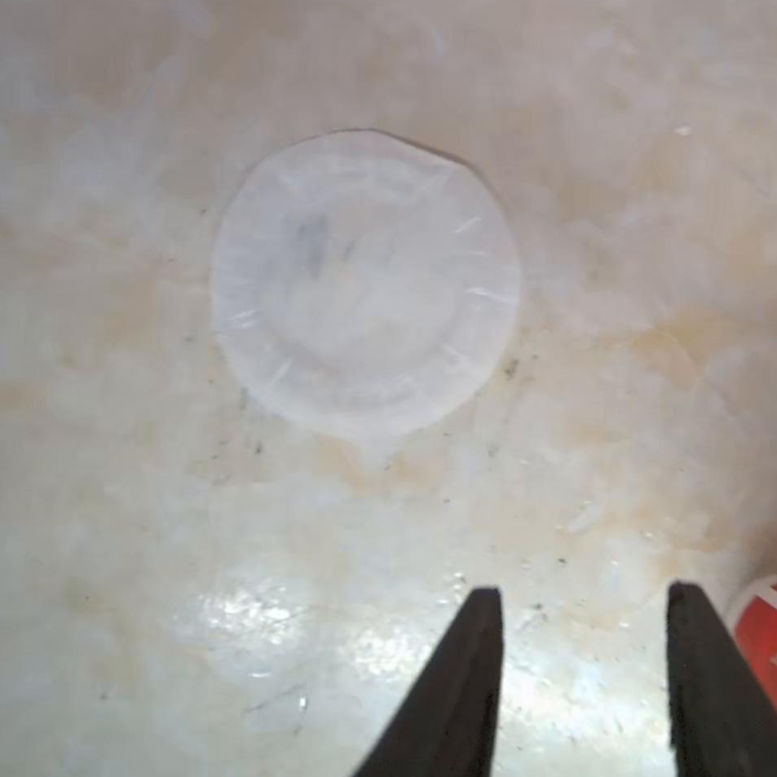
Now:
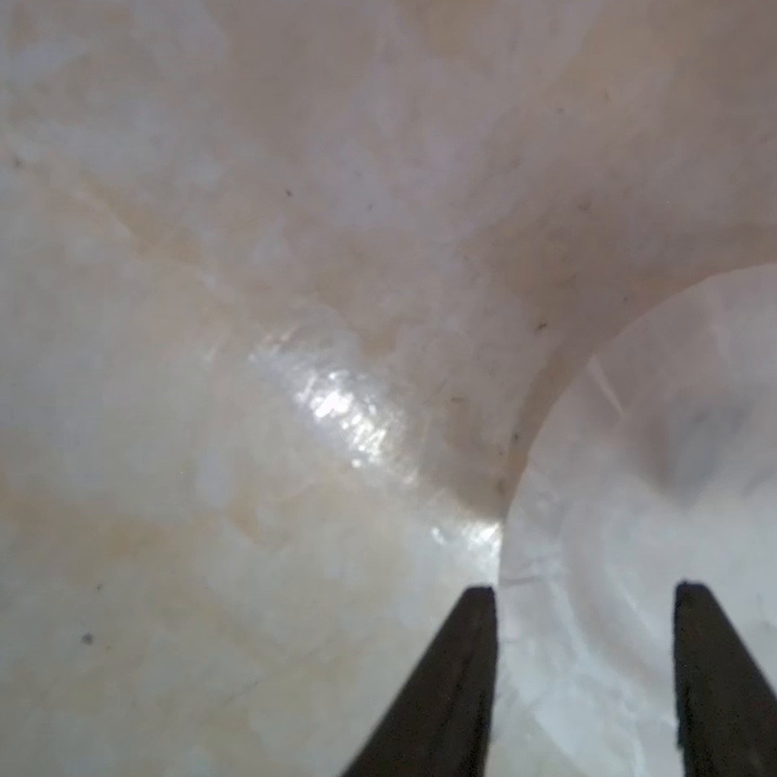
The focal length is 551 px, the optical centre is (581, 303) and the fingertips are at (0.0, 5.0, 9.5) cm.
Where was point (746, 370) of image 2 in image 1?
[313, 198]
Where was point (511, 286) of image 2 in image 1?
[179, 196]
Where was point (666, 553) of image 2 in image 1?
[314, 303]
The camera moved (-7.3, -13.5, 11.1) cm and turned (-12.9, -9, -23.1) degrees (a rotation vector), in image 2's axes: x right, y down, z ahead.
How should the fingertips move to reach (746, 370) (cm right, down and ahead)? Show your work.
Same point in image 1: (313, 198)
Lens distortion: small
Without the rotation = (313, 198) rotated by (12.9, 9, 23.1) degrees = (481, -12)
Disparity in y = -12 - 370 = -382 px
Pixels from centre = -12 - 303 = -315 px
Depth = (focal length * move down - pixels from centre * move ahead) / disparity = (551 * (-13.5) - (-315) * 11.1) / (-382) = (-7438.5 - (-3496.5)) / (-382) = -3942 / (-382) = 10.3 cm
Right of the camera = (x - centre x) * depth / focal length = (746 - 581) * 10.3 / 551 = 3.1 cm
Down from the camera = (y - centre y) * depth / focal length = (370 - 303) * 10.3 / 551 = 1.3 cm
Offset = (right, down, depth) - fingertips = (3.1, 1.3, 10.3) - (0.0, 5.0, 9.5) = (3.1, -3.7, 0.8) cm
Between the fingers? no
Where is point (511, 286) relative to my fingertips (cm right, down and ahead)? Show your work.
Same point in image 1: (179, 196)
Lens distortion: small
Without the rotation = (179, 196) rotated by (12.9, 9, 23.1) degrees = (362, -60)
Disparity in y = -60 - 286 = -346 px
Pixels from centre = -60 - 303 = -363 px
Depth = (focal length * move down - pixels from centre * move ahead) / disparity = (551 * (-13.5) - (-363) * 11.1) / (-346) = (-7438.5 - (-4029.3)) / (-346) = -3409.2 / (-346) = 9.9 cm
Right of the camera = (x - centre x) * depth / focal length = (511 - 581) * 9.9 / 551 = -1.3 cm
Down from the camera = (y - centre y) * depth / focal length = (286 - 303) * 9.9 / 551 = -0.3 cm
Offset = (right, down, depth) - fingertips = (-1.3, -0.3, 9.9) - (0.0, 5.0, 9.5) = (-1.3, -5.3, 0.4) cm
Between the fingers? no
